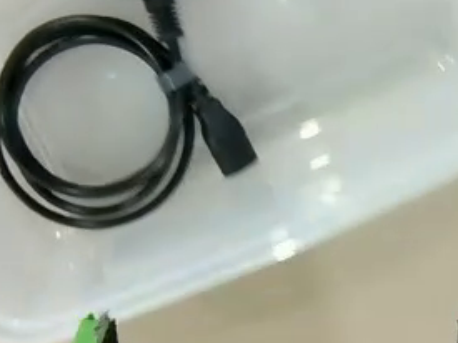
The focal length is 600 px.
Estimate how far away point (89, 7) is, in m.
0.335
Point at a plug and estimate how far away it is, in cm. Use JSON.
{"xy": [227, 140], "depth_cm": 34.1}
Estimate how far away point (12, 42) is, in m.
0.336
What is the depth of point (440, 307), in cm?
42.9
